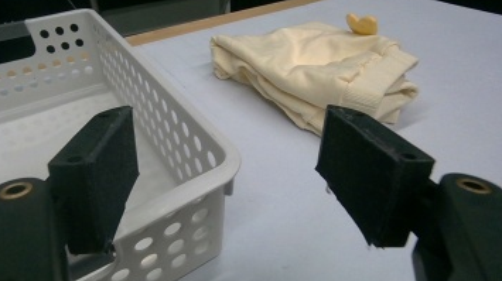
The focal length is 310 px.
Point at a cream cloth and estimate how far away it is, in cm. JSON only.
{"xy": [314, 67], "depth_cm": 28.0}
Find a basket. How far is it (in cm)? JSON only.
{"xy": [0, 113], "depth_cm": 31.4}
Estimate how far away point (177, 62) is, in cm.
40.2
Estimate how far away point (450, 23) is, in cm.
48.7
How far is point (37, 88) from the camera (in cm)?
32.5
